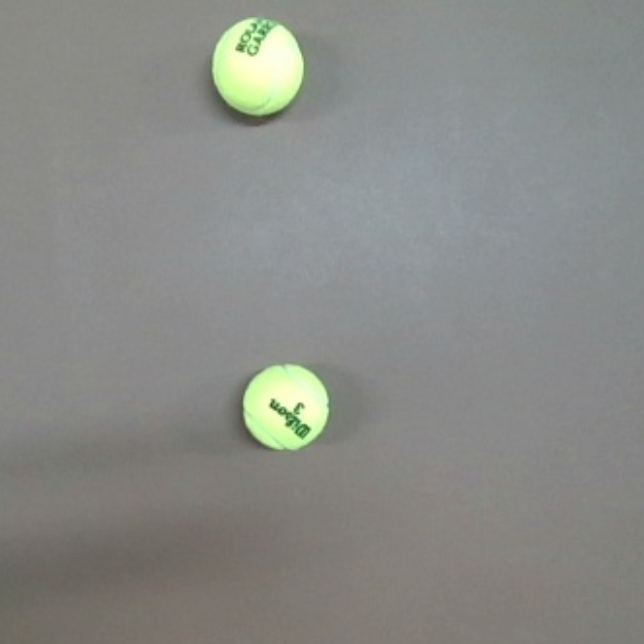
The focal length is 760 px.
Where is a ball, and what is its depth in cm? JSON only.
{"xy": [259, 63], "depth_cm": 54.1}
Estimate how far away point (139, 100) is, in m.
0.60
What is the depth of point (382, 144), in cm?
60.9
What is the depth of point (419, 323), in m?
0.63
